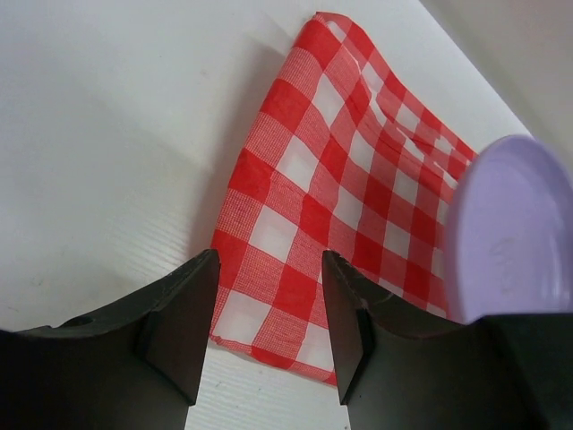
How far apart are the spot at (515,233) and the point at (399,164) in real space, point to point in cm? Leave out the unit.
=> 11.3
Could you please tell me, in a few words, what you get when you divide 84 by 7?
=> It is 12
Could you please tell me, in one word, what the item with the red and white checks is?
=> Cloth
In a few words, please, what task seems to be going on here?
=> Handling or folding a checked cloth
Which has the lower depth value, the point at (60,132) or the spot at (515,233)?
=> point at (60,132)
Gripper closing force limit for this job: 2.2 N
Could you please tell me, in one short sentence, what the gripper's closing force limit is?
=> The gripper's closing force limit is 2.2 N.
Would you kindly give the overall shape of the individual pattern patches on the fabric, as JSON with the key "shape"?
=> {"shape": "square"}
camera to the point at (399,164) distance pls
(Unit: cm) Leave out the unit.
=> 33.2
